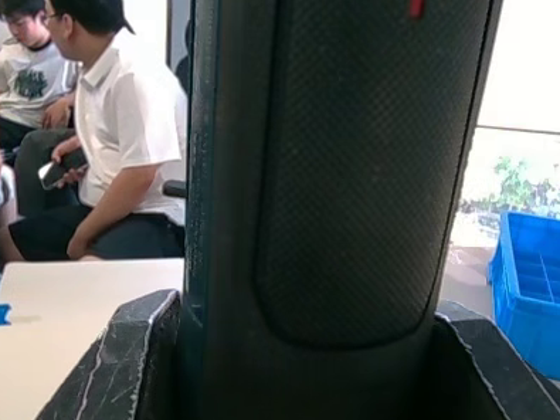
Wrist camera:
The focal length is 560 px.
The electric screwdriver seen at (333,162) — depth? Approximately 59 mm.
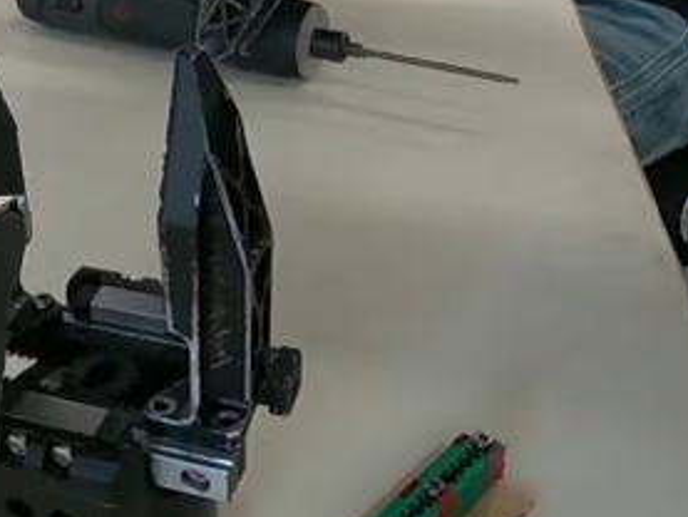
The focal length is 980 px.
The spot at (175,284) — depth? Approximately 179 mm.
